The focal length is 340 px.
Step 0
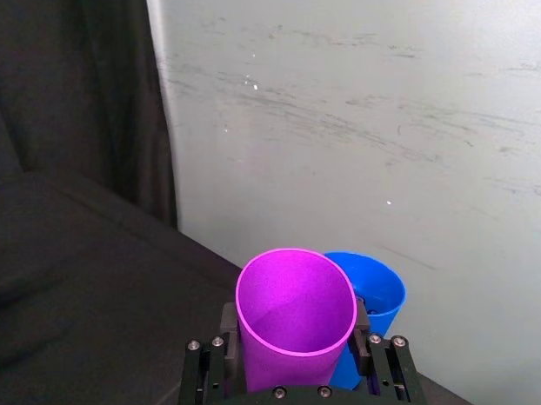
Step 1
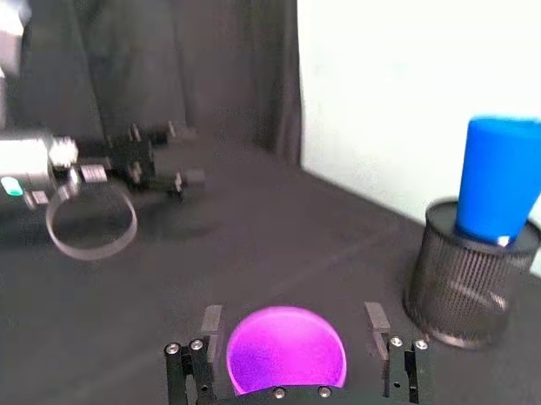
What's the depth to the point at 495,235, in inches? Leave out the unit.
10.0

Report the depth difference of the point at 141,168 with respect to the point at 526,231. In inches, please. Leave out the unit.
3.4

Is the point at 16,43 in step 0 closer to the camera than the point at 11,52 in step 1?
No

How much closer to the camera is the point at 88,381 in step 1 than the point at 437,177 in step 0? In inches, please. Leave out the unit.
10.8

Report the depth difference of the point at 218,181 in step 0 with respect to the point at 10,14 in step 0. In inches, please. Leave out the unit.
11.9

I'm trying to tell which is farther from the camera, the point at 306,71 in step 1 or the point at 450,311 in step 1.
point at 306,71 in step 1

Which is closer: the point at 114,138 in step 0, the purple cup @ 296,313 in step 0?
purple cup @ 296,313 in step 0

